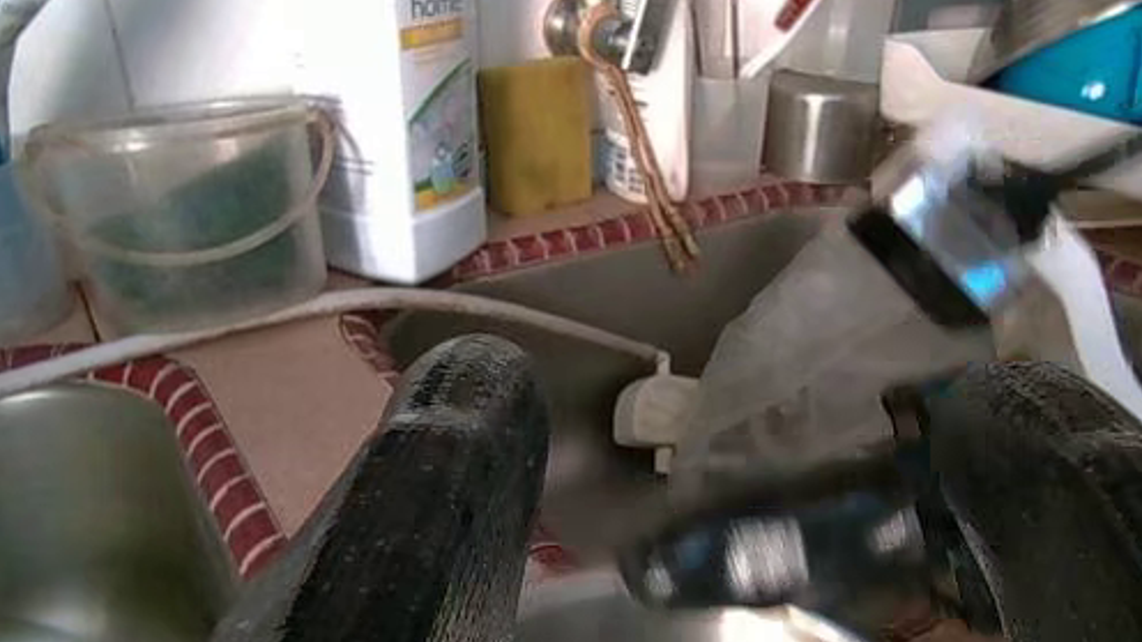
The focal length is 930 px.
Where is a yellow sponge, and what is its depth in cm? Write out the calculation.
Location: (537, 104)
Opposite edges: (533, 62), (545, 207)
Apparent size = sqrt((545 - 533)^2 + (207 - 62)^2) = 145 px
Physical size: about 8.9 cm
Distance = focal length * physical size / apparent size = 930 * 8.9 / 145 = 57.1 cm
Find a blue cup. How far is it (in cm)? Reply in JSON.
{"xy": [1110, 70], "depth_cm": 63.6}
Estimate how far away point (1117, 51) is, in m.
0.632
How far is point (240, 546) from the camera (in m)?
0.310
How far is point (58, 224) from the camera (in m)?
0.383
